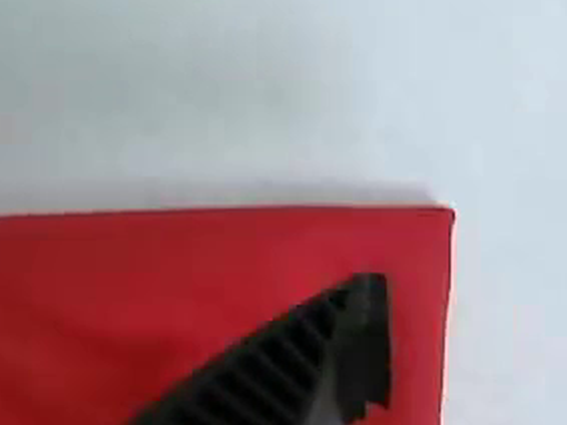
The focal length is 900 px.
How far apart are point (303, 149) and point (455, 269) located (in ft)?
0.140

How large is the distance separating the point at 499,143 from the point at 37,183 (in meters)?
0.095

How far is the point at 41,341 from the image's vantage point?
0.604 feet

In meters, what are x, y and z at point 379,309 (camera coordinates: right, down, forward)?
(0.013, 0.014, 0.128)

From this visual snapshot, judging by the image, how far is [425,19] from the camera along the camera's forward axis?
0.629 feet

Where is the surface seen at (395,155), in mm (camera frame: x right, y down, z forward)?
(24, -12, 192)

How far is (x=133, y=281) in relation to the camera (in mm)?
185

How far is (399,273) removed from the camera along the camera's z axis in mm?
193

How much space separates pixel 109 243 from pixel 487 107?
84 millimetres

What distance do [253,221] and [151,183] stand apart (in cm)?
2.1

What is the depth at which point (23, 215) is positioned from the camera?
7.16 inches

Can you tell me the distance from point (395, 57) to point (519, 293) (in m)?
0.060

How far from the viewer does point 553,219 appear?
19.8 centimetres

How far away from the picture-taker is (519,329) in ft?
0.650

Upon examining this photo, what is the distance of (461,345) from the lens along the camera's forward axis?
0.644 ft

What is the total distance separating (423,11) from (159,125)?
0.060 m

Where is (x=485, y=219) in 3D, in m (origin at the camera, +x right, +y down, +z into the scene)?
(0.044, 0.002, 0.196)

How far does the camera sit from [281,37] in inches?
7.35
